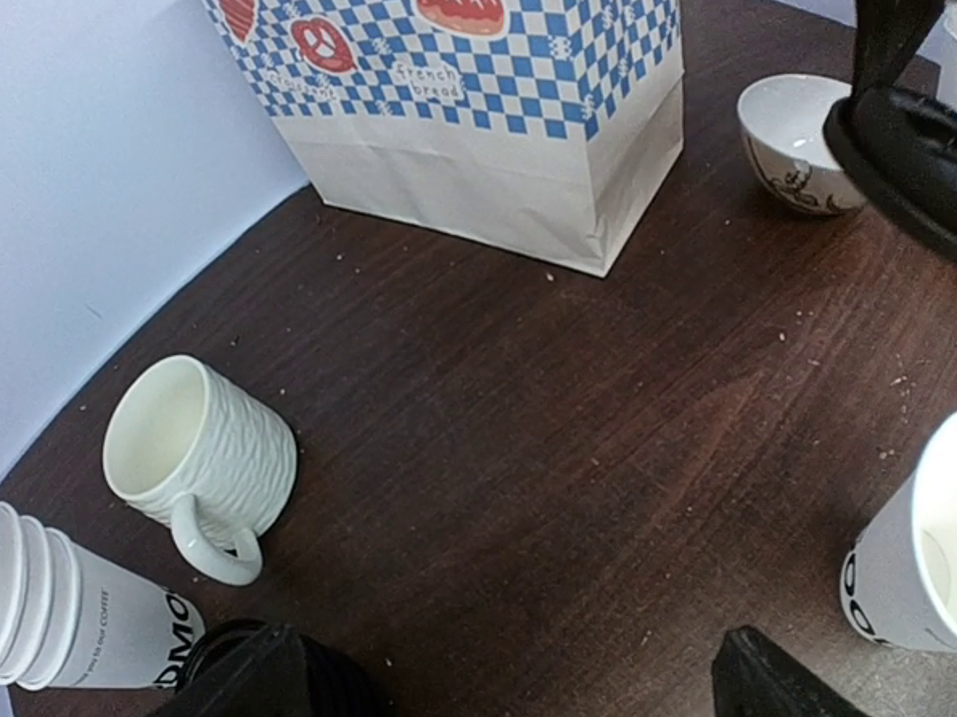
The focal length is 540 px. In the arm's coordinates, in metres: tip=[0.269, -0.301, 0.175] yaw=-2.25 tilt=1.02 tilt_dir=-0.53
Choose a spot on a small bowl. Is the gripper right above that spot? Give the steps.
Small bowl: at (782, 110)
Going straight down, the gripper lands at: (590, 679)
Error right in the picture ≈ 0.175 m
Error up in the picture ≈ 0.334 m
Picture right, in the arm's axes = (cos(yaw), sin(yaw)) = (cos(-2.25), sin(-2.25)) = (-0.628, -0.778)
Picture up, in the arm's axes = (-sin(yaw), cos(yaw)) = (0.778, -0.628)
Move = error right × picture right + error up × picture up = 0.175 × (-0.628, -0.778) + 0.334 × (0.778, -0.628) = (0.150, -0.346) m
Goal = tip + move = (0.269, -0.301) + (0.150, -0.346) = (0.419, -0.647) m
Distance to move = √(0.150² + (-0.346)²) = 0.377 m
Lined up (within 0.02 m)? 0.377 ≥ 0.02, so no
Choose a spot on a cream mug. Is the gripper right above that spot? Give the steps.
Cream mug: at (198, 455)
Going straight down, the gripper lands at: (590, 679)
Error right in the picture ≈ -0.184 m
Error up in the picture ≈ 0.094 m
Picture right, in the arm's axes = (cos(yaw), sin(yaw)) = (cos(-2.25), sin(-2.25)) = (-0.628, -0.778)
Picture up, in the arm's axes = (-sin(yaw), cos(yaw)) = (0.778, -0.628)
Move = error right × picture right + error up × picture up = -0.184 × (-0.628, -0.778) + 0.094 × (0.778, -0.628) = (0.189, 0.084) m
Goal = tip + move = (0.269, -0.301) + (0.189, 0.084) = (0.458, -0.217) m
Distance to move = √(0.189² + 0.084²) = 0.207 m
Lined up (within 0.02 m)? 0.207 ≥ 0.02, so no
